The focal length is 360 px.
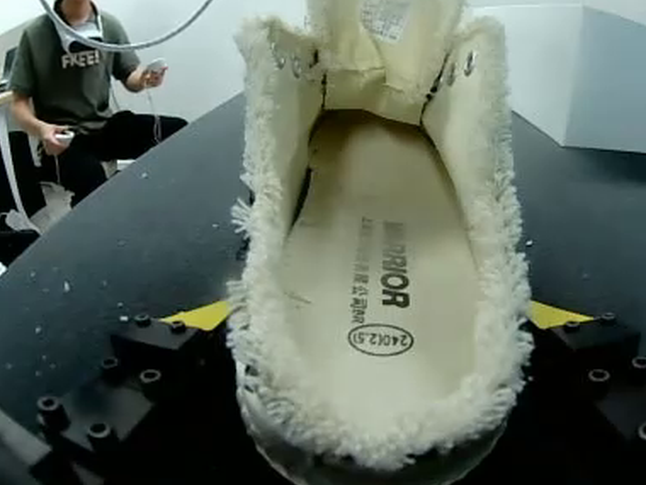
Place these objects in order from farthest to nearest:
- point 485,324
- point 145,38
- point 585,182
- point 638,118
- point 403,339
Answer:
1. point 145,38
2. point 638,118
3. point 585,182
4. point 403,339
5. point 485,324

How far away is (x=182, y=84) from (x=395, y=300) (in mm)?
1822

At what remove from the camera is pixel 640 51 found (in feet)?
0.679

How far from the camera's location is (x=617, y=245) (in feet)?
0.495

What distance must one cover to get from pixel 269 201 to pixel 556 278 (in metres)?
0.131

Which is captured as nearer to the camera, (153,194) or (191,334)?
(191,334)

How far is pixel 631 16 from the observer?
3.116 ft

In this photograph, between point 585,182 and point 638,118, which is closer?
point 585,182

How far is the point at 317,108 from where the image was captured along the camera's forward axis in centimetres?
17.6

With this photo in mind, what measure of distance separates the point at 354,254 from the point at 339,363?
0.048 metres

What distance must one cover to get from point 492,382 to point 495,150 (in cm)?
6.3

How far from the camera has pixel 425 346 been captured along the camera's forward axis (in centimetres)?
9.4

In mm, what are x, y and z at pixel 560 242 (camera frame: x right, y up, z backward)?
(124, -5, -160)

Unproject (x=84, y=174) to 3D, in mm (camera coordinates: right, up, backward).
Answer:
(-771, 170, -945)

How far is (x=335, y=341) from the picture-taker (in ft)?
0.326

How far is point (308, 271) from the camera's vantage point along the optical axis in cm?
12.4

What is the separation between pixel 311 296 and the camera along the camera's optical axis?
11.4 cm
